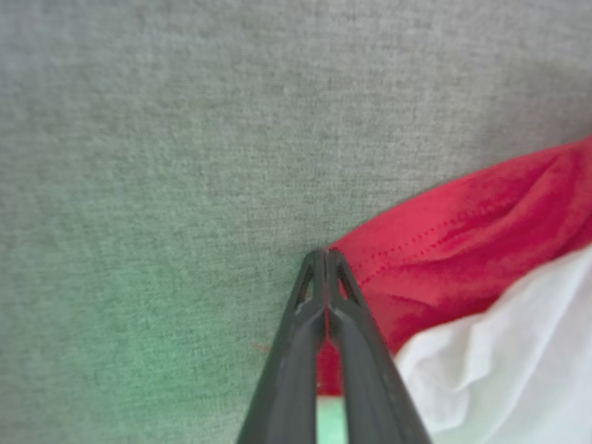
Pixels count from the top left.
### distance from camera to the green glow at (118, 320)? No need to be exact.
About 9 cm from the camera.

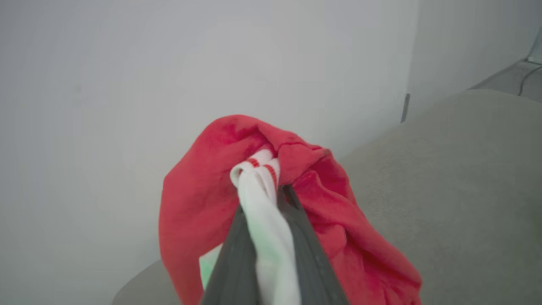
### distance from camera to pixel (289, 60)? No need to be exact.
About 46 cm from the camera.

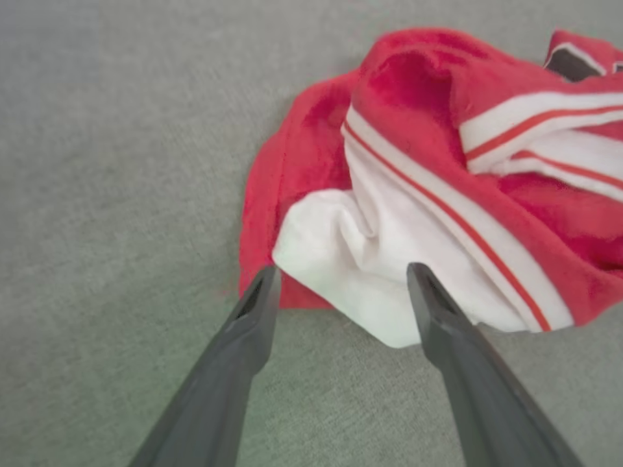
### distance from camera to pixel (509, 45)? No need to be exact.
About 21 cm from the camera.

